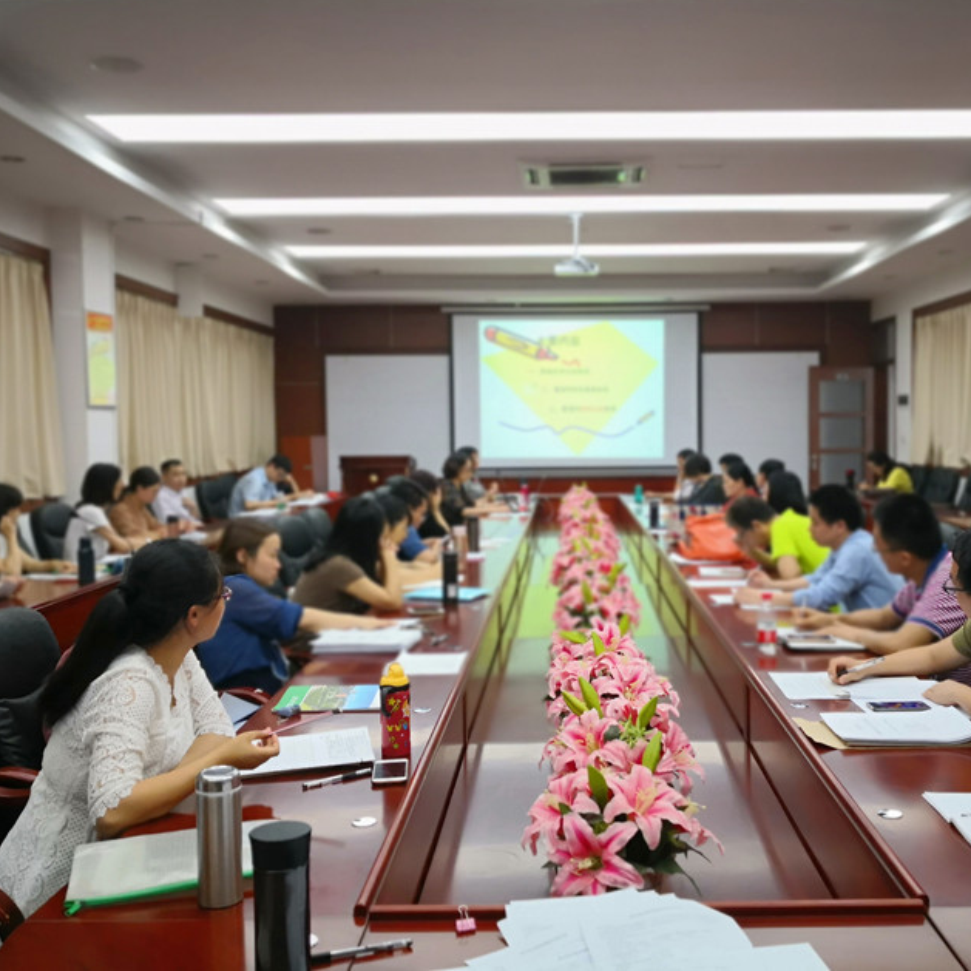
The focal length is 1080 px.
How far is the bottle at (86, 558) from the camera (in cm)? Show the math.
Opposite edges: (85, 536), (87, 585)
Physical size: about 23.1 cm
Size in pixels = sqrt((87 - 85)^2 + (585 - 536)^2) = 49 px
Depth = focal length * physical size / size in pixels = 1080 * 23.1 / 49 = 509.1 cm
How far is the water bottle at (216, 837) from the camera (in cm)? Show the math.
Opposite edges: (218, 765), (221, 909)
Physical size: about 22.0 cm
Size in pixels = sqrt((221 - 218)^2 + (909 - 765)^2) = 144 px
Depth = focal length * physical size / size in pixels = 1080 * 22.0 / 144 = 165.0 cm
